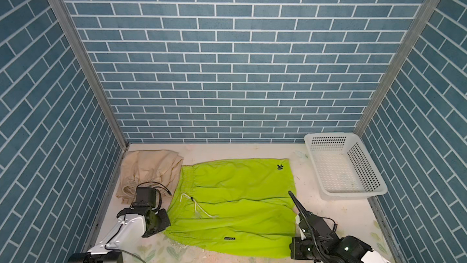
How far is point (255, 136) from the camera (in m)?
1.260
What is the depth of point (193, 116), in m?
1.154
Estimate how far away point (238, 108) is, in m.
1.121
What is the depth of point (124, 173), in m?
1.086
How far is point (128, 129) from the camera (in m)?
1.229
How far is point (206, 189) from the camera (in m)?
1.047
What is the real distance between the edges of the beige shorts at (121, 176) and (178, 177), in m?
0.255
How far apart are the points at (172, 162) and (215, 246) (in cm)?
45.9
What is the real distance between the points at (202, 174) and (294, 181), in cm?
42.1
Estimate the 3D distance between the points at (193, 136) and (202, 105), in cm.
20.2
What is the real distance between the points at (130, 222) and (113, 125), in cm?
74.3
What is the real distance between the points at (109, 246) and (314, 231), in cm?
48.1
